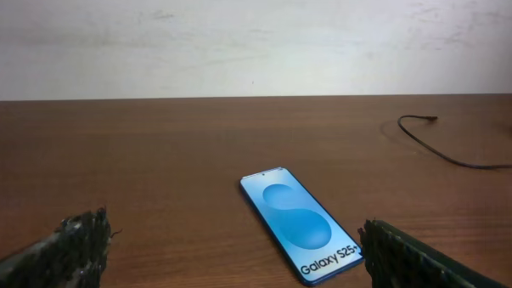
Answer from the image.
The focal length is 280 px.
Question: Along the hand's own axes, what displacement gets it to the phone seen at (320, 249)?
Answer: right by 8.2 cm, down by 15.5 cm and forward by 13.0 cm

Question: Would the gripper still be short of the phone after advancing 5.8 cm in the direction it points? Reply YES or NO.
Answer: YES

